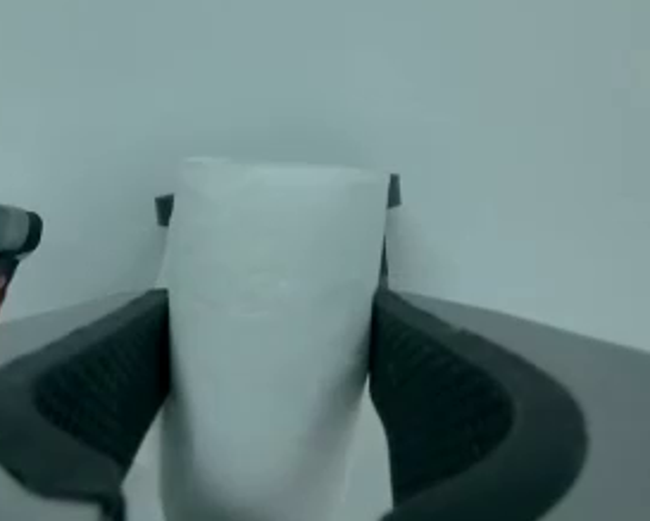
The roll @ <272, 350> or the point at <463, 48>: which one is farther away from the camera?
That would be the point at <463, 48>.
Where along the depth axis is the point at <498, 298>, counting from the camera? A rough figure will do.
Approximately 35 cm.
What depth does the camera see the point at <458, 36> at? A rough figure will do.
It's about 29 cm away.
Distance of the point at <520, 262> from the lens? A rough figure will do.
It's roughly 34 cm from the lens.
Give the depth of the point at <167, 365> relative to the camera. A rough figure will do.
The camera is 10 cm from the point at <167, 365>.
